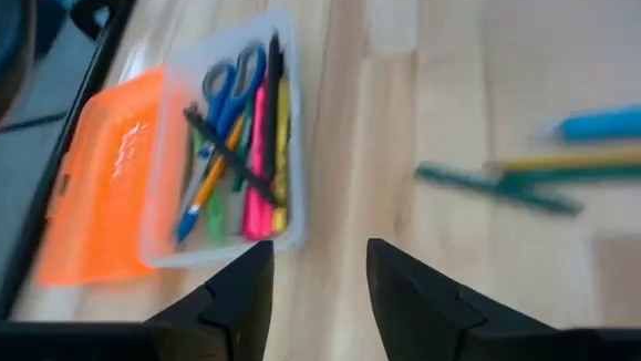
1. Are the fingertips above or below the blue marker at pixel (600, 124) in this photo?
below
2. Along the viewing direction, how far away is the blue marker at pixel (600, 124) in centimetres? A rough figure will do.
19
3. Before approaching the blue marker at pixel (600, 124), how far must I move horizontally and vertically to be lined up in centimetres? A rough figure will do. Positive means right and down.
16, -3
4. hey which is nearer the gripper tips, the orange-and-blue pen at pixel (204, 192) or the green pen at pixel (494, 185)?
green pen
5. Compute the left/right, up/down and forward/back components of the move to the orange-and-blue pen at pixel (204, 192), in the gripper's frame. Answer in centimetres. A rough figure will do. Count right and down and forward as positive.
-8, 4, 17
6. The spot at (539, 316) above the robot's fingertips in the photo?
no
